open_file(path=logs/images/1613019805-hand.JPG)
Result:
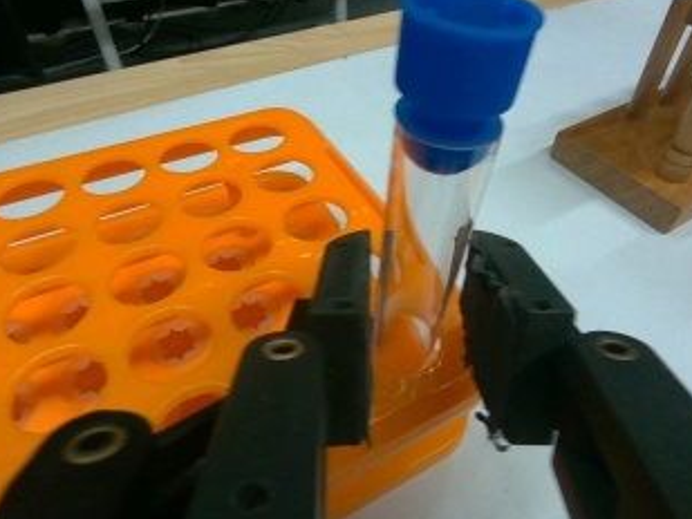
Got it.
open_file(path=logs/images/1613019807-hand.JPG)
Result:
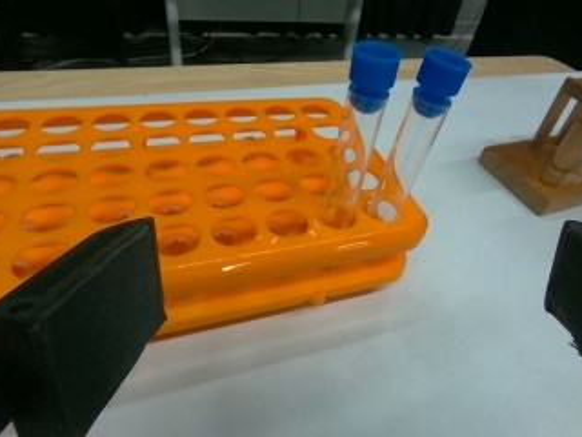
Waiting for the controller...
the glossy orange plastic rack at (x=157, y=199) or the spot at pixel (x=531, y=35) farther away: spot at pixel (x=531, y=35)
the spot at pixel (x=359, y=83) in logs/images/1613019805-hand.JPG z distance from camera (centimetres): 28.9
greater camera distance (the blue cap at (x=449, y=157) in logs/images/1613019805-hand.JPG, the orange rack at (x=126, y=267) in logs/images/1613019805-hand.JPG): orange rack
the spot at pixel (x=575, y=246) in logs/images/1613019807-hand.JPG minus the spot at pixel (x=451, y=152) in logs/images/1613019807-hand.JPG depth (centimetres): -24.3
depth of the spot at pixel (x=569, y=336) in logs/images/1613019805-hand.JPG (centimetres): 6.9
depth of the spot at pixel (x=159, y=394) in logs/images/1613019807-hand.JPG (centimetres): 16.0
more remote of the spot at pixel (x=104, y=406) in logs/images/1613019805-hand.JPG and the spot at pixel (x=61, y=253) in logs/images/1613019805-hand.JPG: spot at pixel (x=61, y=253) in logs/images/1613019805-hand.JPG
